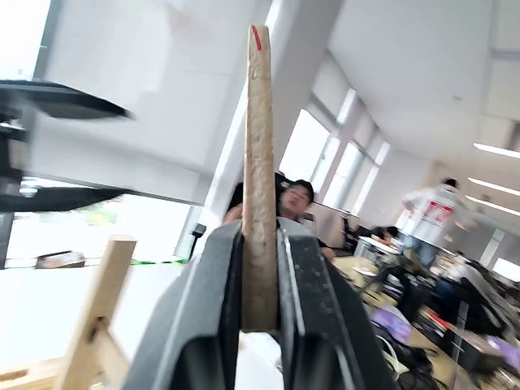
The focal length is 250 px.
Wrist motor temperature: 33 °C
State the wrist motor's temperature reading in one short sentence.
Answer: The wrist motor temperature reads 33 °C.
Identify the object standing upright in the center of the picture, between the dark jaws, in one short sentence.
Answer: It is a flat wooden stick.
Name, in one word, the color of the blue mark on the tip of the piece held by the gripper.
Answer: Red
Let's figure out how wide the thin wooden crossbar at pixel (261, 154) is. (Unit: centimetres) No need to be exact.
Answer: 1 centimeter.
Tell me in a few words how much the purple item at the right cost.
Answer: Can't tell from the photo.
